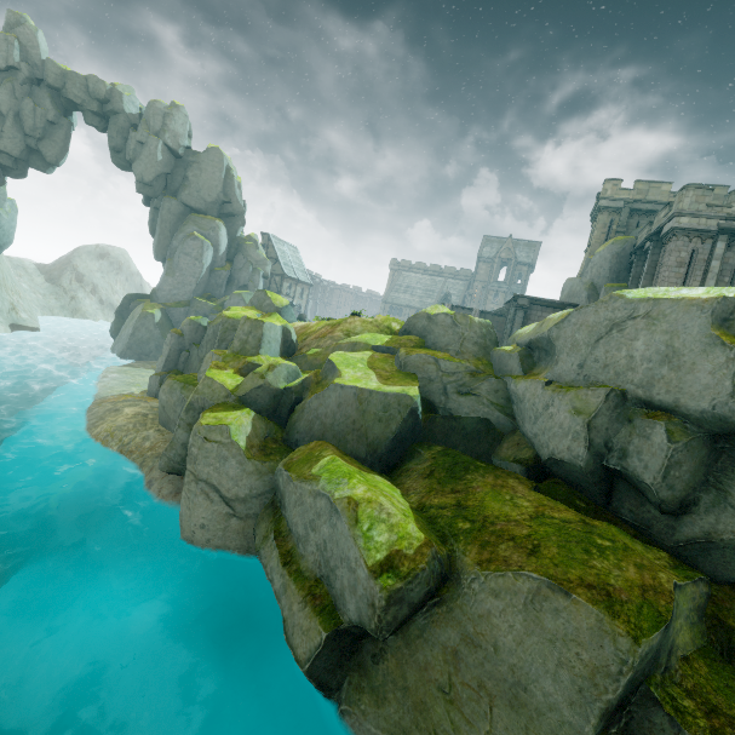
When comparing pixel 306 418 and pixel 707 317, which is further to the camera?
pixel 306 418

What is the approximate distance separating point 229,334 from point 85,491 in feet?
32.3

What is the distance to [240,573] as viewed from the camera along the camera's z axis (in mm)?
13377

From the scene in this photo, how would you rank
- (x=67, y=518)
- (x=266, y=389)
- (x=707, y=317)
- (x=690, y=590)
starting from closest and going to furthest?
(x=690, y=590), (x=707, y=317), (x=266, y=389), (x=67, y=518)

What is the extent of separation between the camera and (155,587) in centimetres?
1229

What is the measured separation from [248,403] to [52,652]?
877 centimetres

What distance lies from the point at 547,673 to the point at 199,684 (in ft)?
27.8

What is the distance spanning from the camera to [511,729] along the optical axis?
675 centimetres

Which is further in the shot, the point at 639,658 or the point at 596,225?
the point at 596,225

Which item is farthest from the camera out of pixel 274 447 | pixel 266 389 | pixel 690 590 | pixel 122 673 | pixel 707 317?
pixel 266 389

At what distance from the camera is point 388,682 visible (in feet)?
27.0

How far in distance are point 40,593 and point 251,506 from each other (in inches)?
269

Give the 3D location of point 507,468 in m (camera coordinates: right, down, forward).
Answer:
(4.64, 3.31, 12.87)

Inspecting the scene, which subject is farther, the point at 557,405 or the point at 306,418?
the point at 306,418

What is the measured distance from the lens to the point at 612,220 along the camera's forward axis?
31.5 meters

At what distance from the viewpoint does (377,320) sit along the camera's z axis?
21518 mm

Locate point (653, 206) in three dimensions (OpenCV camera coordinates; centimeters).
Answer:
(2238, -1263, 3009)

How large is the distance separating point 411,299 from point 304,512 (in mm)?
63863

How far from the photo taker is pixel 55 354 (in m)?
44.9

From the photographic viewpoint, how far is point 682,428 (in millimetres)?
9008

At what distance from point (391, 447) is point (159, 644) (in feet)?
27.5

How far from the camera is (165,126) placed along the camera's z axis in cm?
4154

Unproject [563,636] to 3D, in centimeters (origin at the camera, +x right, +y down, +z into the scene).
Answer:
(342, 468, 683)
